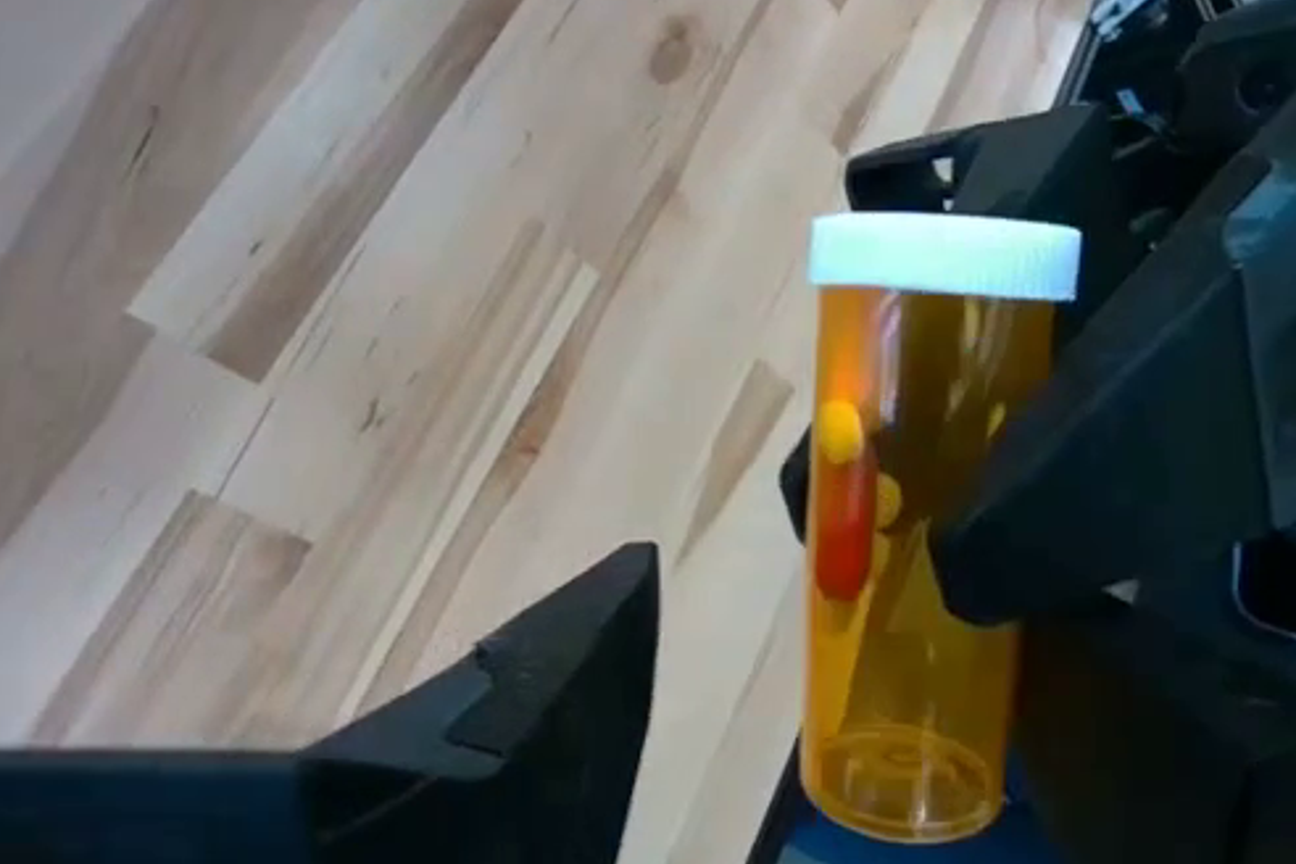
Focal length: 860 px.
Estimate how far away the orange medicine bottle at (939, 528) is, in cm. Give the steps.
True size ≈ 6.5 cm
Opposite edges: (934, 842), (945, 215)
Apparent size = sqrt((945 - 934)^2 + (842 - 215)^2) = 627 px
Distance = focal length * true size / apparent size = 860 * 6.5 / 627 = 8.9 cm
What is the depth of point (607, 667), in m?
0.077
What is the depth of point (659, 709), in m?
0.405
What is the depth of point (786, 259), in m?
0.444
